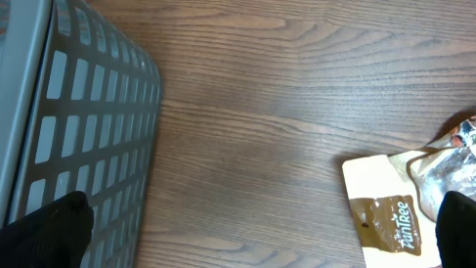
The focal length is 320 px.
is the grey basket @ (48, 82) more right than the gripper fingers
no
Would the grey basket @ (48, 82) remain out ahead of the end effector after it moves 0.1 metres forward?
no
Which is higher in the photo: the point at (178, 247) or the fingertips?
the fingertips
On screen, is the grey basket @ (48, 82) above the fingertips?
yes
